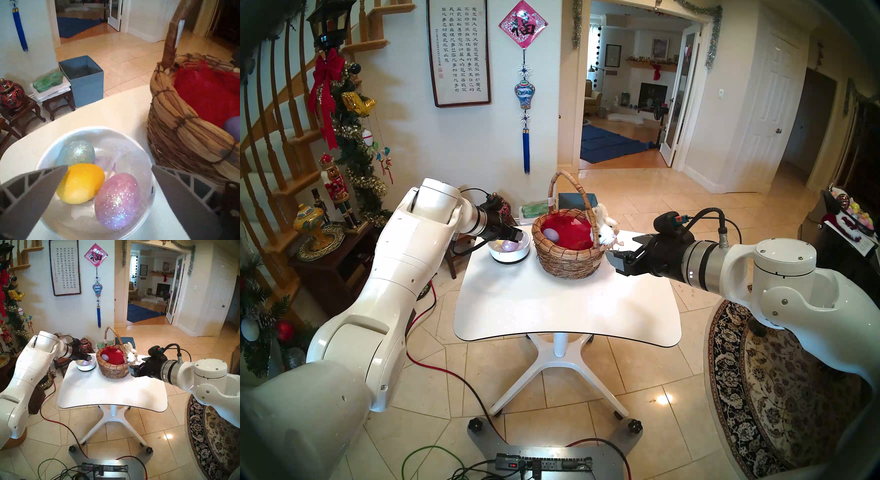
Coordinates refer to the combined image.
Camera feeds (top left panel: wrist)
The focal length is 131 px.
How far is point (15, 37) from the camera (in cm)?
79.5
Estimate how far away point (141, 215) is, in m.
0.125
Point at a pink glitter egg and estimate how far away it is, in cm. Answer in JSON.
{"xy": [117, 201], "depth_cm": 12.0}
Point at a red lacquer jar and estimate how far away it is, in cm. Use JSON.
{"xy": [10, 94], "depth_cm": 81.4}
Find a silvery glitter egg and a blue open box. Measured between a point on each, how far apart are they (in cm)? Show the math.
Silvery glitter egg: at (76, 153), depth ≈ 15.7 cm
Blue open box: at (84, 79), depth ≈ 110.8 cm
Offset across the image ≈ 50.6 cm
Depth offset = 110.8 − 15.7 = 95.1 cm
Straight-line distance = √(offset across the image² + depth offset²) = √(50.6² + 95.1²) = 107.7 cm
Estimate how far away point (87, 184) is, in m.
0.134
